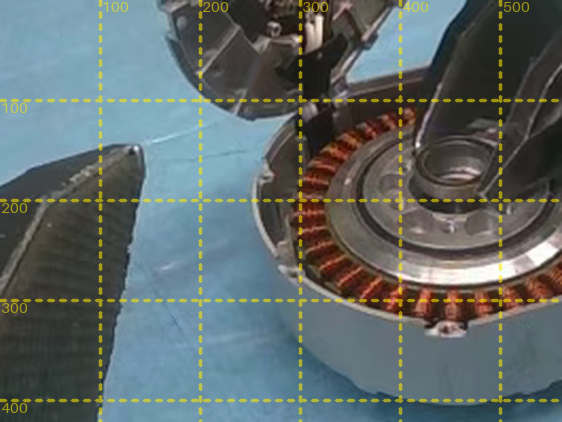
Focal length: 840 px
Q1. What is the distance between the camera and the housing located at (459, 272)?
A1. Looking through the camera, the housing located at (459, 272) is about 176 mm away.

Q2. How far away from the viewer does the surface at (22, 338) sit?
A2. The distance from the camera to the surface at (22, 338) comes out to 74 mm.

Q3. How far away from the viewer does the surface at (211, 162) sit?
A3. The surface at (211, 162) is at a depth of 257 mm.

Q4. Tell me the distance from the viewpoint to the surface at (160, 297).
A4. The scene depth at the surface at (160, 297) is 216 mm.

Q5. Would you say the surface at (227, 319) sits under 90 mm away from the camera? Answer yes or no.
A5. No.

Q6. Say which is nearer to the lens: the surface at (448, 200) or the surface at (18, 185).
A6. Between the surface at (448, 200) and the surface at (18, 185), the one that comes first in depth is the surface at (18, 185).

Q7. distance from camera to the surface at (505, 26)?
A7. The distance from the camera to the surface at (505, 26) comes out to 195 mm.

